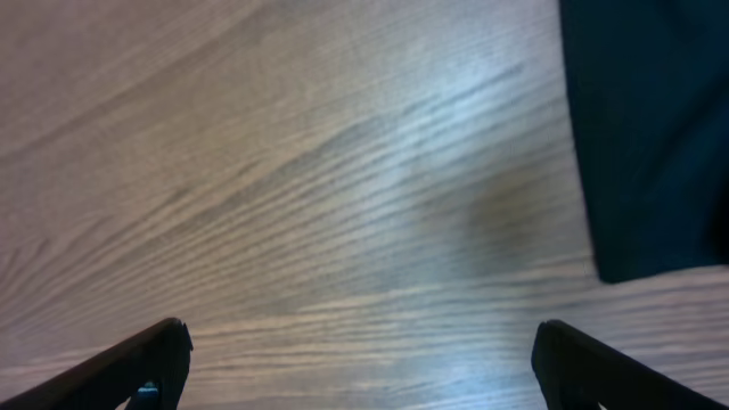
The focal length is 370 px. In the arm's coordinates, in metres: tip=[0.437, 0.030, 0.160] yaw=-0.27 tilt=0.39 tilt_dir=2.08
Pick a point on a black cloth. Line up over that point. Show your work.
Black cloth: pixel (646, 46)
Where the gripper would land: (429, 219)
Offset right in the picture ≈ 0.113 m
Offset up in the picture ≈ 0.102 m
Picture right, in the arm's axes = (cos(yaw), sin(yaw)) = (cos(-0.27), sin(-0.27)) = (0.964, -0.267)
Picture up, in the arm's axes = (-sin(yaw), cos(yaw)) = (0.267, 0.964)
Move = offset right × picture right + offset up × picture up = 0.113 × (0.964, -0.267) + 0.102 × (0.267, 0.964) = (0.136, 0.068) m
New position = tip + move = (0.437, 0.030) + (0.136, 0.068) = (0.573, 0.098) m
Distance to move = √(0.136² + 0.068²) = 0.152 m
Lined up to begin with (within 0.02 m)? 0.152 ≥ 0.02, so no
